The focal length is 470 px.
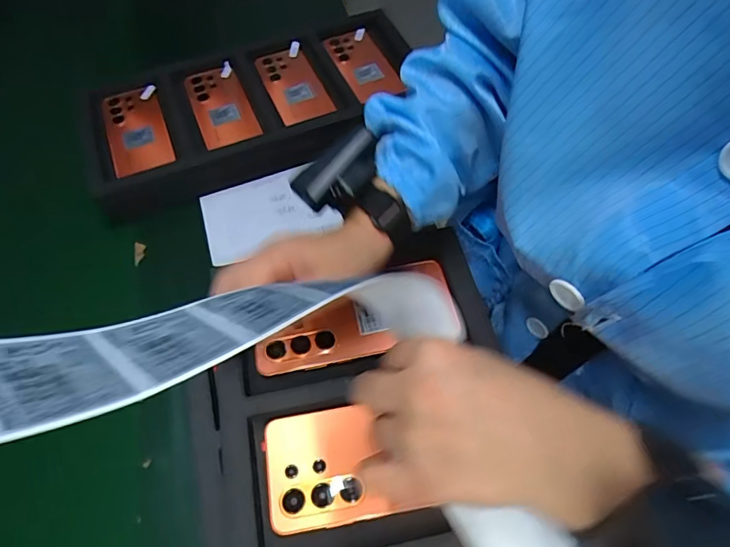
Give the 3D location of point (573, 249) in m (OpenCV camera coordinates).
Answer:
(0.102, -0.012, 0.231)

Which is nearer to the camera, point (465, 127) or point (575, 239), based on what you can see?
point (575, 239)

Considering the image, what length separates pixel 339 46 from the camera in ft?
2.42

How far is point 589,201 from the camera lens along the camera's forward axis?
0.24 meters

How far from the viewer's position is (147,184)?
0.61m

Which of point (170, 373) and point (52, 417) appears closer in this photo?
point (52, 417)

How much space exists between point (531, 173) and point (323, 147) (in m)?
0.45

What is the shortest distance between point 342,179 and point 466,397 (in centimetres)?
19.0

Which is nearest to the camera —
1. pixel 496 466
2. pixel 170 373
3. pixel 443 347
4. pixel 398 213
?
pixel 170 373

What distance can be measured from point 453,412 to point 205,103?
0.61 m

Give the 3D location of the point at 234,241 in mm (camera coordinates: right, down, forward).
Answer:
(-176, -43, 638)

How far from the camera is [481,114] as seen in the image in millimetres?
344

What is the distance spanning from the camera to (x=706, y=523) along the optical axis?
153 mm

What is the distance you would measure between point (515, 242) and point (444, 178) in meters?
0.10

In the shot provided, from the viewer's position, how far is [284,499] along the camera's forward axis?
12.93 inches

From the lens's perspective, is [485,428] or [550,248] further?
[550,248]

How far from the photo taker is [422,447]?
0.21 meters

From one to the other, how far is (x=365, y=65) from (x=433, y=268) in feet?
1.39

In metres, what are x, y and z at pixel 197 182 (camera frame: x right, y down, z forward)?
(-0.223, -0.121, 0.631)

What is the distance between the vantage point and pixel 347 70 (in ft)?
2.34

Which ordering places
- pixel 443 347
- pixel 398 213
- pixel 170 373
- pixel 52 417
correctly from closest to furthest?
pixel 52 417
pixel 170 373
pixel 443 347
pixel 398 213

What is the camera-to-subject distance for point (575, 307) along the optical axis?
0.787ft

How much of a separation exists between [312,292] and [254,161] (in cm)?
49.0
